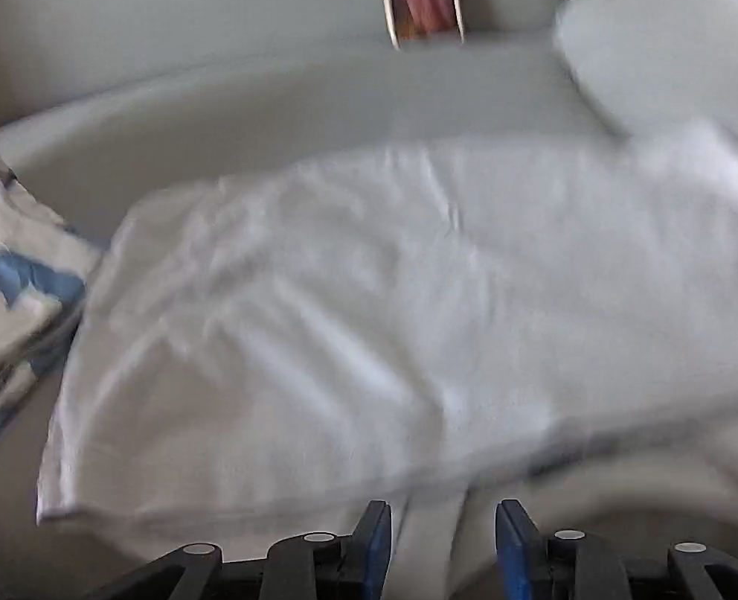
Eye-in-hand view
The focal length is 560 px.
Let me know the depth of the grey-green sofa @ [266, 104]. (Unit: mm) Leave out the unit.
474
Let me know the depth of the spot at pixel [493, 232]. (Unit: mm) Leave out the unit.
298
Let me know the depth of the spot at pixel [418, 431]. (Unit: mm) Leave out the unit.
200
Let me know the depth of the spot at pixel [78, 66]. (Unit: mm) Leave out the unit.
602
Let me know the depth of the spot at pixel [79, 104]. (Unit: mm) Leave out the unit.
556
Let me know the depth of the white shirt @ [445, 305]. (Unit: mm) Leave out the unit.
252
